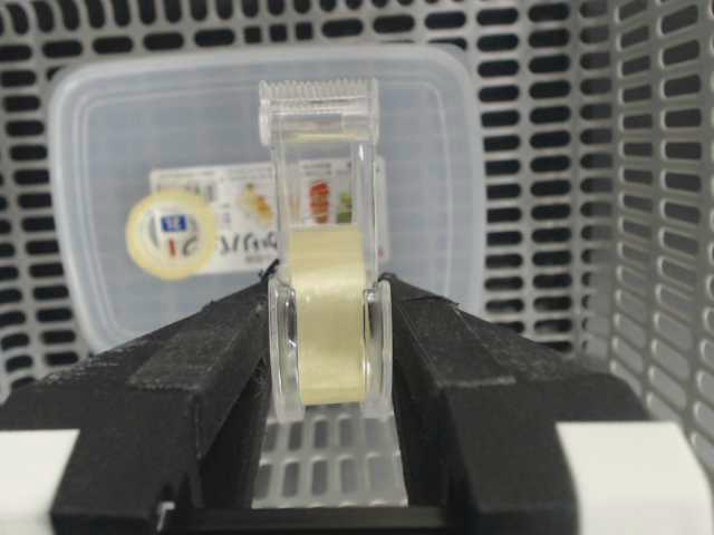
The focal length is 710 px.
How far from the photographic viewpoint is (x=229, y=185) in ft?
1.131

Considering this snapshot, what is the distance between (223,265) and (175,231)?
0.094 feet

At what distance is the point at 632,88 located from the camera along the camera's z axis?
0.389 metres

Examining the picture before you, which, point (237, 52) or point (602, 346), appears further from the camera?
point (602, 346)

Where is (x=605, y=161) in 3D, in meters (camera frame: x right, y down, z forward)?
(0.155, -0.061, 0.420)

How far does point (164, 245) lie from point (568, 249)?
0.789 ft

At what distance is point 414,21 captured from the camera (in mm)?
411

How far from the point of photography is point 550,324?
449 millimetres

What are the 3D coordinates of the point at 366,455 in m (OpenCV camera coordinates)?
(0.012, 0.106, 0.390)

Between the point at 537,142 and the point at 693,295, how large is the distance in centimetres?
13.4

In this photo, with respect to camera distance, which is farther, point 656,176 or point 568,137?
point 568,137

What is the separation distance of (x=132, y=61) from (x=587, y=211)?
27.7cm

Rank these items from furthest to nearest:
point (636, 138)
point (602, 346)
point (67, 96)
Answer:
point (602, 346)
point (636, 138)
point (67, 96)

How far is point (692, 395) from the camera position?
339 mm

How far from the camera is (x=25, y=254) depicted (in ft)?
1.418

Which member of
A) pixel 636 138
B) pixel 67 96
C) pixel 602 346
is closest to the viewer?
pixel 67 96

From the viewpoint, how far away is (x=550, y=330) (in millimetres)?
450

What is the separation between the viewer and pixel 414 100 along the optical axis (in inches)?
13.38

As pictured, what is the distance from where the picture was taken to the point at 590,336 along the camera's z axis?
17.46 inches

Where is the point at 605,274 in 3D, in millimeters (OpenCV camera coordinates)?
(160, 7, 434)

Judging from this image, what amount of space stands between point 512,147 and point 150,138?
21.2 centimetres

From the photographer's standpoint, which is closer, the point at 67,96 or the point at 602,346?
the point at 67,96

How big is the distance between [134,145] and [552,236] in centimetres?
25.3
